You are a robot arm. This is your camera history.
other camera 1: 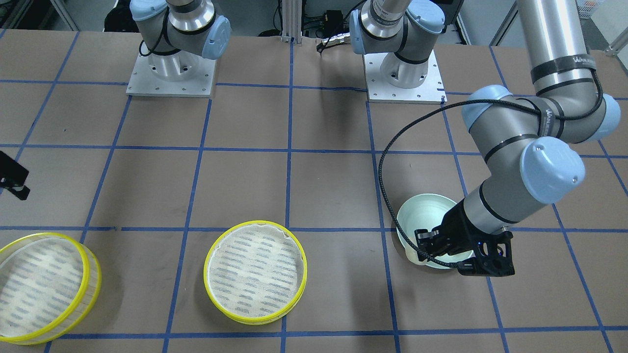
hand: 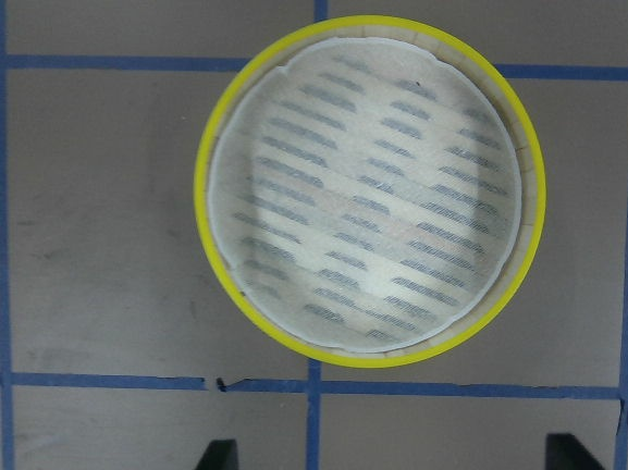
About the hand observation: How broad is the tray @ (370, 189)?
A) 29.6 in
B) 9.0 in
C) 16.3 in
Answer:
B) 9.0 in
